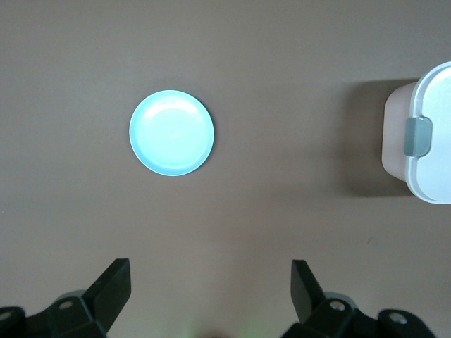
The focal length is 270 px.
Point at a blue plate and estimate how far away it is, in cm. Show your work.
Position in the image: (171, 124)
Endpoints: (171, 90), (171, 175)
Apparent size = 175 - 90 = 85 px
Real size ~ 18.4 cm
Depth = focal length * real size / apparent size = 270 * 18.4 / 85 = 58.4 cm
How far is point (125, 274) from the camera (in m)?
0.146
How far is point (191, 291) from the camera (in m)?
0.682
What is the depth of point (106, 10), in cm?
56.2
